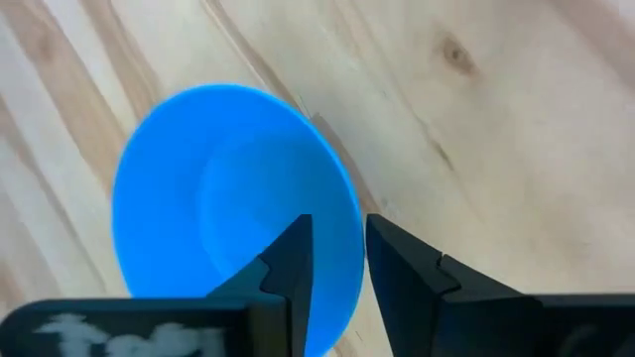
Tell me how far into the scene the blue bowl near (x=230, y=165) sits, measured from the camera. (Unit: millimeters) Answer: 169
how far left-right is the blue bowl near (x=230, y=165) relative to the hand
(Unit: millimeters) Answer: 55 left
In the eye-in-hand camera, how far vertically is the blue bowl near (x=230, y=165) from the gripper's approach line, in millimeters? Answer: 2 up
